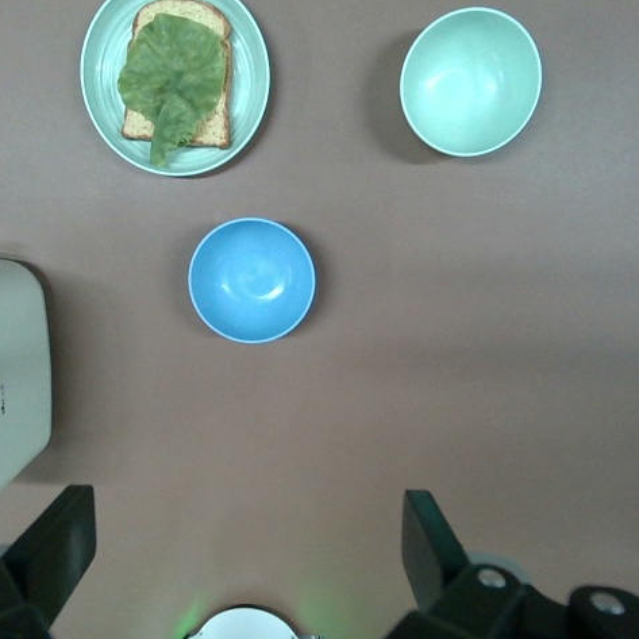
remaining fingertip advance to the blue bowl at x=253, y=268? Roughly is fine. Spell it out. Seventeen inches
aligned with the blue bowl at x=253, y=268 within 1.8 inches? No
